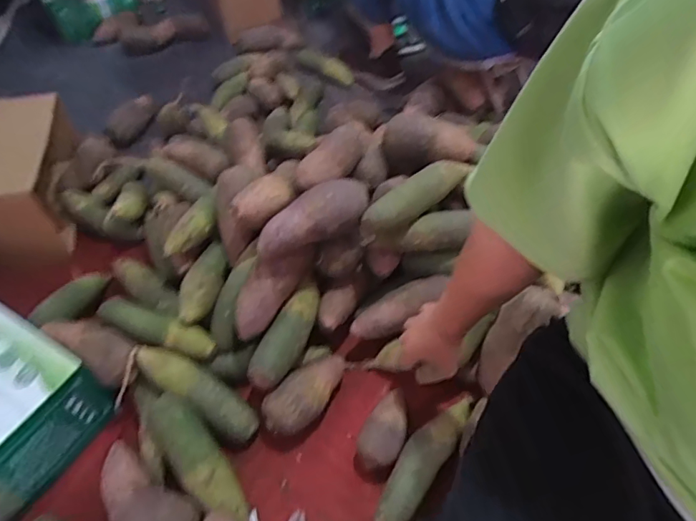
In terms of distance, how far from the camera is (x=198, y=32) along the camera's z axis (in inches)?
65.25

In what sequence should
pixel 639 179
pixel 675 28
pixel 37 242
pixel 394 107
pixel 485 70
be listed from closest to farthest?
pixel 675 28 < pixel 639 179 < pixel 37 242 < pixel 485 70 < pixel 394 107

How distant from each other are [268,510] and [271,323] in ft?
0.80

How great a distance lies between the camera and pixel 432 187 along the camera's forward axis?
2.350ft

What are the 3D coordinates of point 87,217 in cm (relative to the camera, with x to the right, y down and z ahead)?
(-53.6, -8.9, 97.1)

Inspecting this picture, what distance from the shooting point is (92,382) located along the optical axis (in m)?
0.64

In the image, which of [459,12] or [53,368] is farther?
[459,12]

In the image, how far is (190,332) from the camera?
70.3 centimetres

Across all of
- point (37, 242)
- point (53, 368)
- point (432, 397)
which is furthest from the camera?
point (37, 242)

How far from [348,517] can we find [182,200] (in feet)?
2.04

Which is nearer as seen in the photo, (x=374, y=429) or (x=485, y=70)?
(x=374, y=429)

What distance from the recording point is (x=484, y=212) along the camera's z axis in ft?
1.06

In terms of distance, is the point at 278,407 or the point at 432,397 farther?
the point at 432,397

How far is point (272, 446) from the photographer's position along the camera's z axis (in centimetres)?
67.8

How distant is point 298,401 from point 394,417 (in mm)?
131

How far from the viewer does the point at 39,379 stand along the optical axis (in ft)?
1.99

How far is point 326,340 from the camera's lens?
74.9 cm

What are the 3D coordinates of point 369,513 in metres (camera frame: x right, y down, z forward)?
(0.027, 0.322, 0.602)

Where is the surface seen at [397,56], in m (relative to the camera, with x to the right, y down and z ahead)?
(0.149, -0.613, 1.418)

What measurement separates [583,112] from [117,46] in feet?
5.52

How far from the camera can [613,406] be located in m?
0.28

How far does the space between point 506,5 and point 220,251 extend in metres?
0.68

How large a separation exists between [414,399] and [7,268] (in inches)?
30.41
